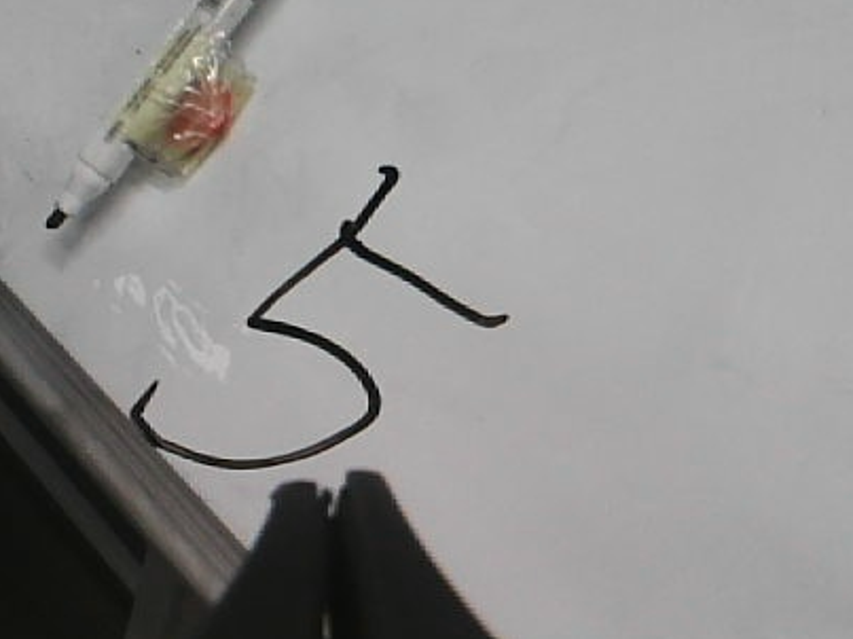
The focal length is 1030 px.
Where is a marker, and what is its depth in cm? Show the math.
Pixel: (187, 104)
Edge pixels: (153, 66), (229, 124)
Span in the image = √((229 - 153)² + (124 - 66)²) = 96 px
Real span ≈ 3.1 cm
Depth = focal length × real span / span in the image = 1030 × 3.1 / 96 = 33.3 cm
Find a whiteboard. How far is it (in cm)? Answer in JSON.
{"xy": [652, 41], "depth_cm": 31.6}
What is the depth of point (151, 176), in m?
0.365
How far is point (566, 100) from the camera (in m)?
0.320
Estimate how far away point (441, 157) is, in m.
0.328
